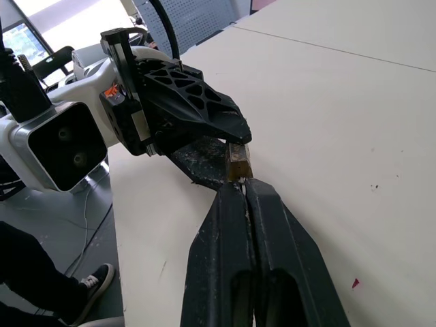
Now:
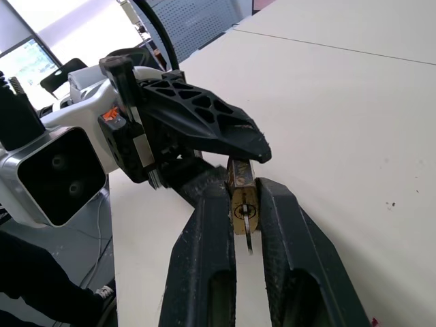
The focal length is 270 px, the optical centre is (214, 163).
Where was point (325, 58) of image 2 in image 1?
[319, 58]
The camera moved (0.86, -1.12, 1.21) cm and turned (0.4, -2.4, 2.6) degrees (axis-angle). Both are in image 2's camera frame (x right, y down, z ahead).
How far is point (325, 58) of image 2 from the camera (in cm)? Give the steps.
Same point in image 1: (319, 58)
Lens distortion: small
Corrected for the turn = (319, 58) rotated by (-0.4, 2.4, -2.6) degrees = (327, 53)
Disparity in y = 53 - 58 = -5 px, too small to triangulate
Estimated depth ≈ 38.0 cm
